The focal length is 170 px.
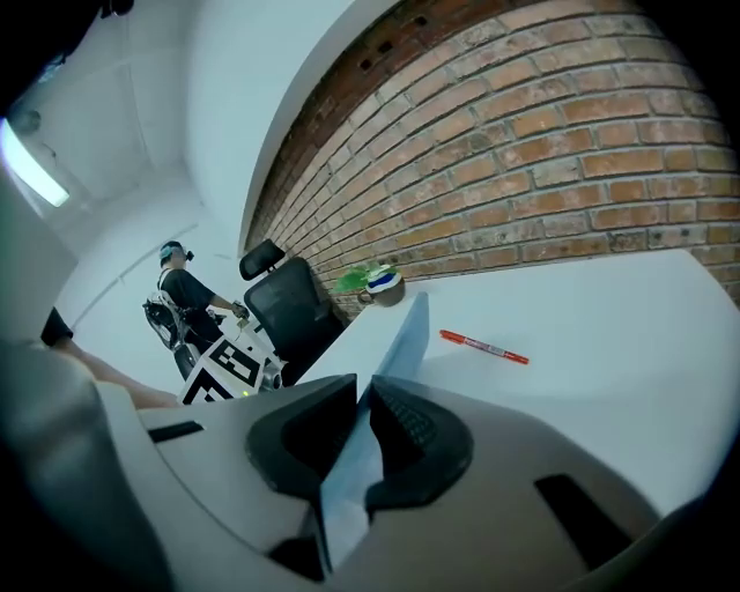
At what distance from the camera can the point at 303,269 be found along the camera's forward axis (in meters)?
1.07

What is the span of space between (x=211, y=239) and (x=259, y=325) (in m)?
1.47

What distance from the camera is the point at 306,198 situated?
0.75 metres

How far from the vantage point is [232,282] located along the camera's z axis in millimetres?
1957

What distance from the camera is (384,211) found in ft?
1.82

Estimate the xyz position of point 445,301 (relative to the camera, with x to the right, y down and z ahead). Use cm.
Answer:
(16.9, 2.3, 35.4)

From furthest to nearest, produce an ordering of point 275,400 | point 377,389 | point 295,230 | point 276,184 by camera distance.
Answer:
point 295,230 → point 276,184 → point 377,389 → point 275,400

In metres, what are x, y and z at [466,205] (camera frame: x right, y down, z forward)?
(0.260, -0.222, 0.392)

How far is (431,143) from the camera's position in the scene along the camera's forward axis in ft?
1.14

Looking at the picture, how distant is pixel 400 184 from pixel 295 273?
842 millimetres

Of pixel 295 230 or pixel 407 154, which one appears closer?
pixel 407 154

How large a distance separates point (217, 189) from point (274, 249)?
889mm

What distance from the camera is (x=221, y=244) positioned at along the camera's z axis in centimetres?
187.7

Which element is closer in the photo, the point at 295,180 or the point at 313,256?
the point at 295,180

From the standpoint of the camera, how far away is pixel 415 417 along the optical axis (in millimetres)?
65

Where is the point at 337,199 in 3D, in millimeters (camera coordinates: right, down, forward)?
(-118, -364, 648)

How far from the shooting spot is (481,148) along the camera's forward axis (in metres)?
0.29

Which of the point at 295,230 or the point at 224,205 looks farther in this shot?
the point at 224,205

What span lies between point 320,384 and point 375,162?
0.59m

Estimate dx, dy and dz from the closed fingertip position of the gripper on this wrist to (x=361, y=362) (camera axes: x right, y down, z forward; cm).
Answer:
(-0.3, 8.7, 21.8)

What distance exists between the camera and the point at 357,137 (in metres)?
0.44

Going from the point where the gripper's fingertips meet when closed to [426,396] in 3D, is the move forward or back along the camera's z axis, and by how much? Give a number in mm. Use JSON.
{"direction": "back", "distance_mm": 28}

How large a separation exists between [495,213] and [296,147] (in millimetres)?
782

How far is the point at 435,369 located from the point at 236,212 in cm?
150.7

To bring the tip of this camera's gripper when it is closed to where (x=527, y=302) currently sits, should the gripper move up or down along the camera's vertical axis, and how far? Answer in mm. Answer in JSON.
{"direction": "up", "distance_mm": 33}

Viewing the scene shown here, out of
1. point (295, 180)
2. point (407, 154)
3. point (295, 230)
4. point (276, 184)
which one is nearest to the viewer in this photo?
point (407, 154)

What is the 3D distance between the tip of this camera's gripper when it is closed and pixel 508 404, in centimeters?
17.9
